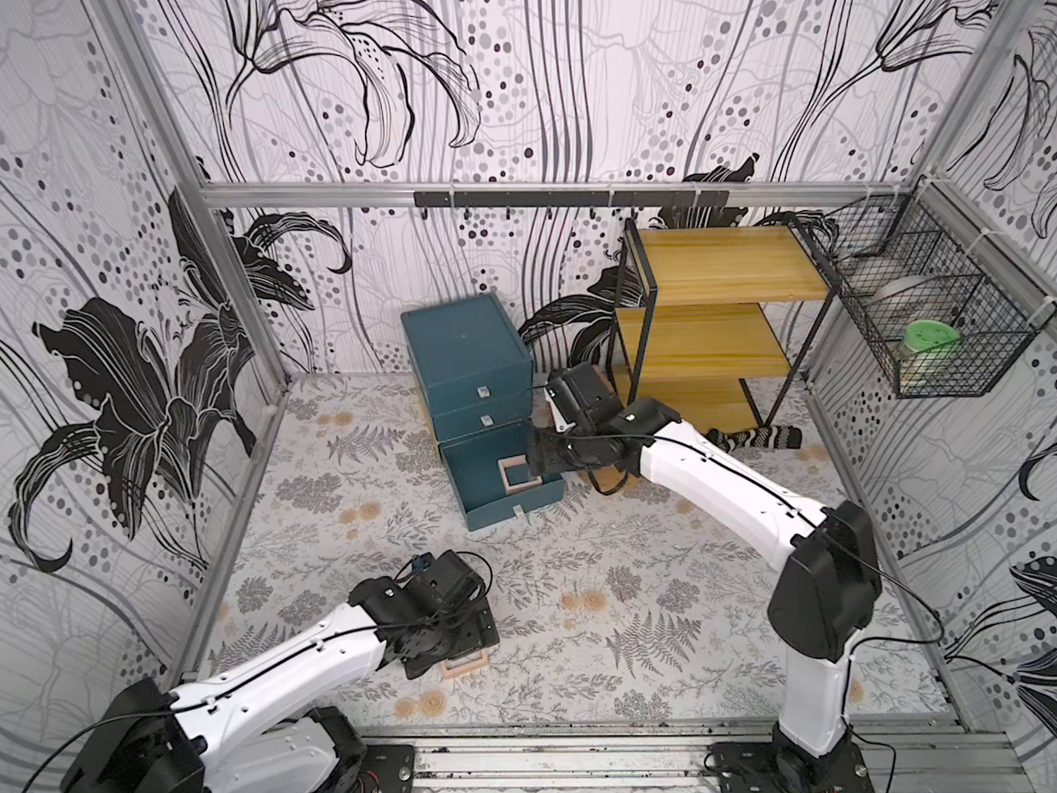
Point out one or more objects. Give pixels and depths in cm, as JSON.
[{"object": "green lidded cup", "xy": [920, 336], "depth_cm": 80.6}, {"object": "black wire basket", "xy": [939, 298], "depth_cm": 80.4}]
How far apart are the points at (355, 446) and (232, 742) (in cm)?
70.4
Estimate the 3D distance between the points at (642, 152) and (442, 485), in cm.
67.3
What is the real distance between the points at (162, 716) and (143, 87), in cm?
82.5
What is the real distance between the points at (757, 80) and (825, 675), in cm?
80.6
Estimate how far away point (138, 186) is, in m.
0.813
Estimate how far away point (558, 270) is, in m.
1.087
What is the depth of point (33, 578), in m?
0.651
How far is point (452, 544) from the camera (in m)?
0.978
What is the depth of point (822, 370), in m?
1.232
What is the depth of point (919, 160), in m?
0.910
